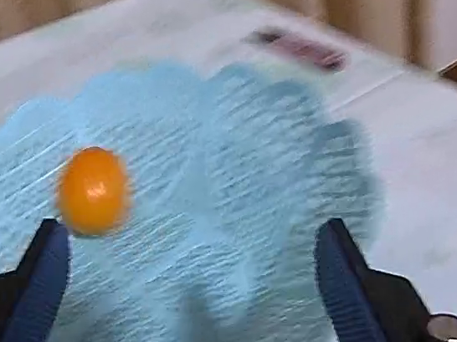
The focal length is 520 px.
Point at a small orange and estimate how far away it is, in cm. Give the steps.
Location: (94, 191)
Edge pixels: (93, 146), (93, 237)
Span in pixels = 237 - 146 = 91 px
True span ≈ 4.4 cm
Depth = focal length · true span / span in pixels = 520 · 4.4 / 91 = 25.1 cm
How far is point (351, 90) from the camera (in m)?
0.320
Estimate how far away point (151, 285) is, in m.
0.220
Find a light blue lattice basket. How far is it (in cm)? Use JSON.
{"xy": [236, 139], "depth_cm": 25.8}
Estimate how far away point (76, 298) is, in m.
0.221
